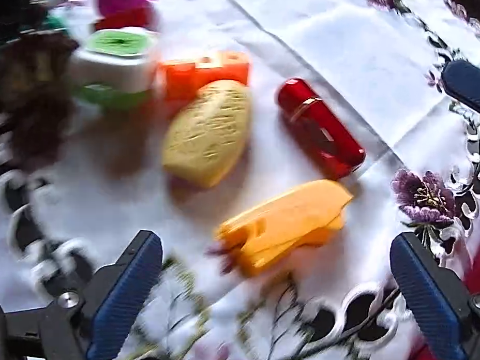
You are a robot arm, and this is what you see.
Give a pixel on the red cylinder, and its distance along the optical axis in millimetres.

x=318, y=127, 200mm

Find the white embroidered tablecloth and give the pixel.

x=329, y=16

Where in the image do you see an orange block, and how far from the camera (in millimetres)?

x=203, y=73, 193mm

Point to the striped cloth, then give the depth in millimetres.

not found

